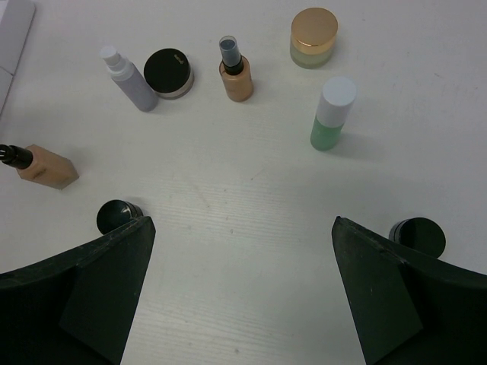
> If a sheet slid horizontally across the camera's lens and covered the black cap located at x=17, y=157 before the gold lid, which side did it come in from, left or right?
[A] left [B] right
A
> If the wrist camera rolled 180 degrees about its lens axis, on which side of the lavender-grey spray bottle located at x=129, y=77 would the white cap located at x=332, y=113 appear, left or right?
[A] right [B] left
B
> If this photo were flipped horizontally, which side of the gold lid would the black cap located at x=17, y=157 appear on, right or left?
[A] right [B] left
A
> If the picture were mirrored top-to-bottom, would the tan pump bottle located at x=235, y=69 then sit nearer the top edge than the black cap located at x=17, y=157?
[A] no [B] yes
A
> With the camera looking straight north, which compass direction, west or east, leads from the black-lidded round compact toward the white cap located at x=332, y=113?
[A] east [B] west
A
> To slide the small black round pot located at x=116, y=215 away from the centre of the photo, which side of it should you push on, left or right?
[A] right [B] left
A
